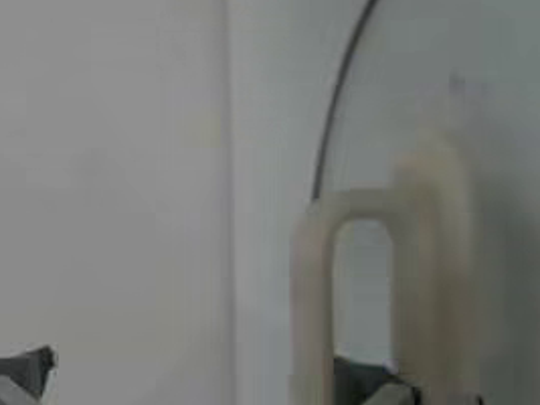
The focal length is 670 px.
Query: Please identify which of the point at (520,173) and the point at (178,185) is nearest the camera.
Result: point at (520,173)
